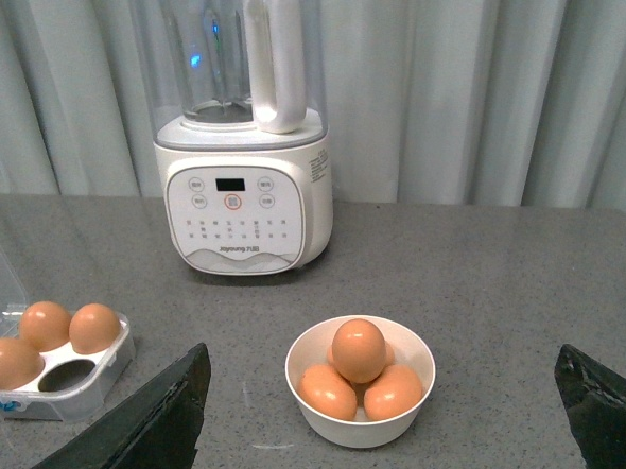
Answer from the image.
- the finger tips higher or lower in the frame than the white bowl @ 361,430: higher
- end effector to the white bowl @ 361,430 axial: 12 centimeters
